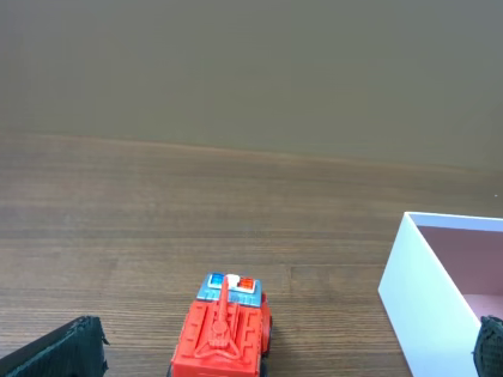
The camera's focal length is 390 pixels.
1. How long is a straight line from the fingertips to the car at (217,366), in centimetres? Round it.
13
